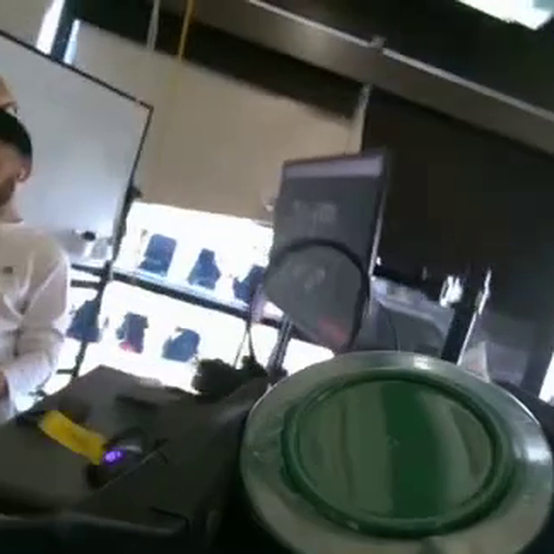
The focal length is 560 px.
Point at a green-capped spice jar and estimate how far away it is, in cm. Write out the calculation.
Pixel: (395, 462)
Edge pixels: (243, 484), (553, 481)
Apparent size = √((553 - 243)² + (484 - 481)²) = 310 px
True size ≈ 4.2 cm
Distance = focal length × true size / apparent size = 560 × 4.2 / 310 = 7.6 cm
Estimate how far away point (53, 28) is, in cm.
215.6
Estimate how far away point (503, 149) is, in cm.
256.7
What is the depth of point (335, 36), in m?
2.457
